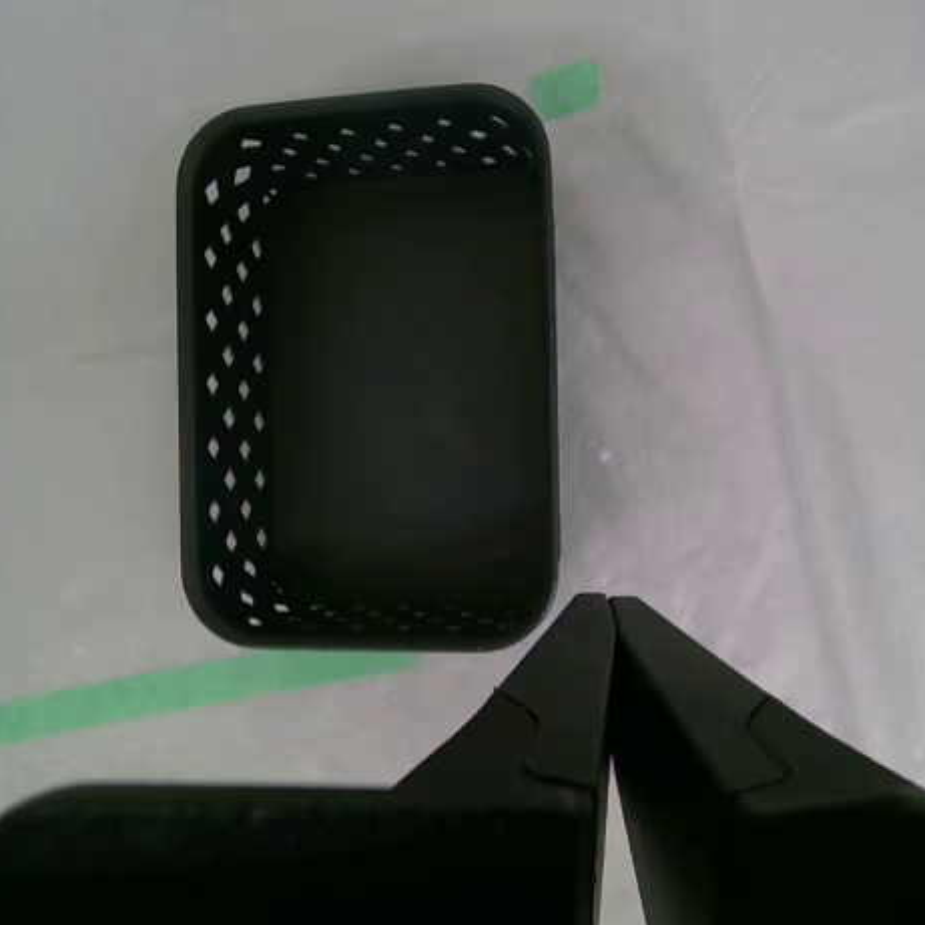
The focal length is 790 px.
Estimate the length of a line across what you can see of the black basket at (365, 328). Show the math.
Physical span ≈ 19.0 cm
Endpoints: (362, 96), (371, 646)
Span in the image = √((371 − 362)² + (646 − 96)²) = 550 px
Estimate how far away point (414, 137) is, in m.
0.289
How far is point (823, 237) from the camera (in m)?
0.298
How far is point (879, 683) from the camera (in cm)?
29.7
